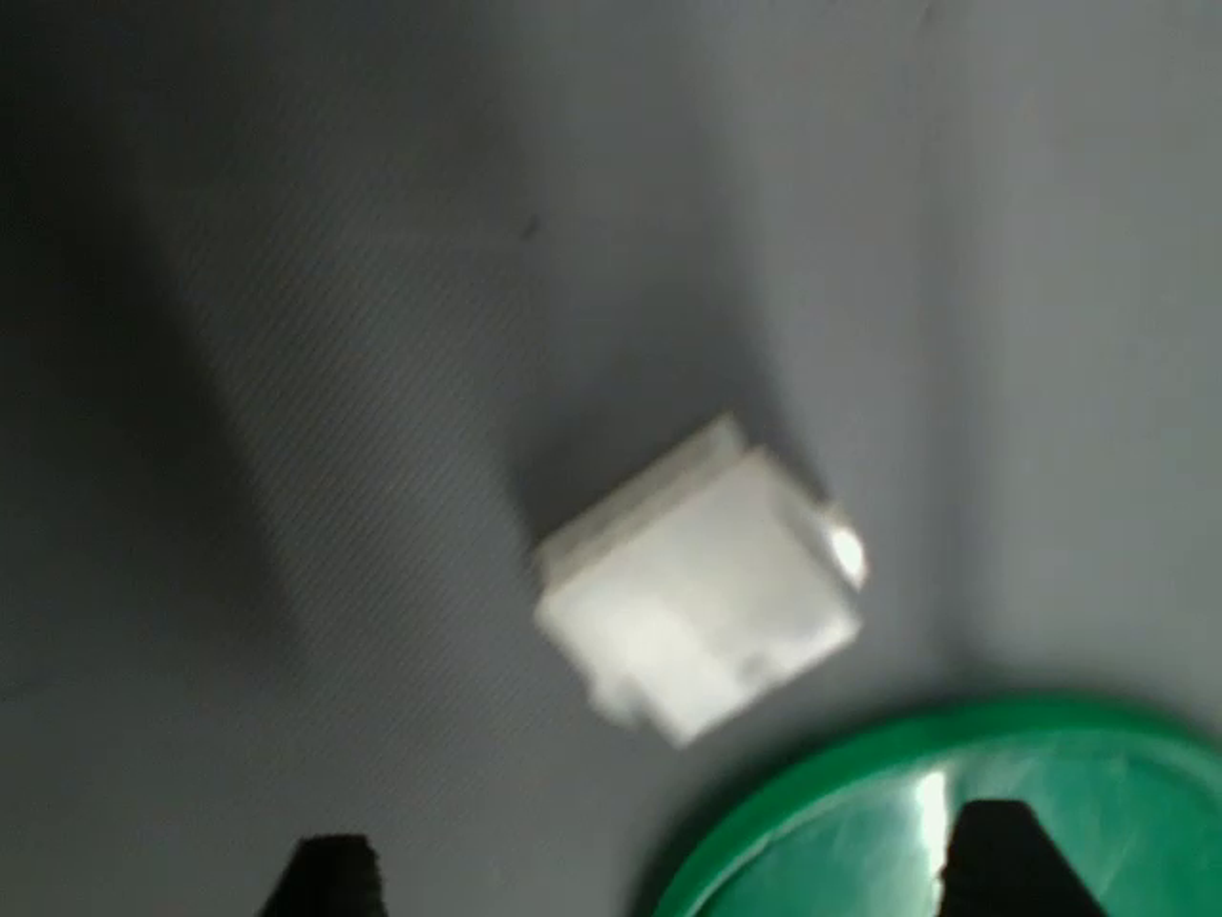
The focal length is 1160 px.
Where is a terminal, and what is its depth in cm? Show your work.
Pixel: (697, 583)
Endpoints: (628, 481), (774, 689)
Apparent span = √((774 − 628)² + (689 − 481)²) = 254 px
True span ≈ 2.7 cm
Depth = focal length × true span ÷ apparent span = 1160 × 2.7 ÷ 254 = 12.3 cm
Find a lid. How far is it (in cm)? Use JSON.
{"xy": [841, 851], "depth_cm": 14.6}
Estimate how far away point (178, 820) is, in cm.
13.7
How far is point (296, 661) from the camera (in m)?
0.129
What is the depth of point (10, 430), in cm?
11.3
